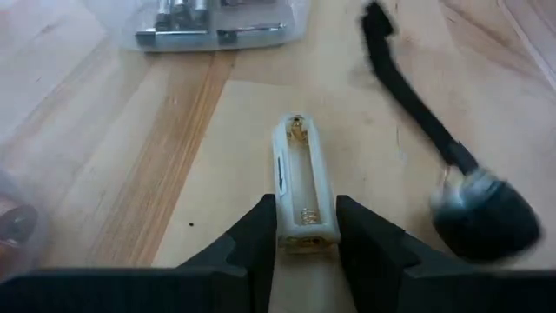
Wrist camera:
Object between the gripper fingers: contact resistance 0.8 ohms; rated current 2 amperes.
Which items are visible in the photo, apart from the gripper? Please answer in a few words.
White battery holder, clear plastic containers, black object with a rounded end
Check: pixel (x=228, y=241) nearer than 0.05 metres to camera? Reply YES or NO.
NO.
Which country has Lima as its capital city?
Lima is the capital city of Peru.
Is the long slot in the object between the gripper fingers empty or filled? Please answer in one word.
Empty
What distance separates the white battery holder seen at (x=300, y=183) from the camera (meters)? Digits only.
0.105
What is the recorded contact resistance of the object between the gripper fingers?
The recorded contact resistance is 0.8 ohms.
Which is the more faraway one, pixel (x=391, y=186) or pixel (x=387, y=229)?
pixel (x=391, y=186)
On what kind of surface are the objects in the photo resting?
The objects are resting on a light brown wooden surface.
So how far away from us is pixel (x=23, y=62) in this picture (meters)? Digits only.
0.163
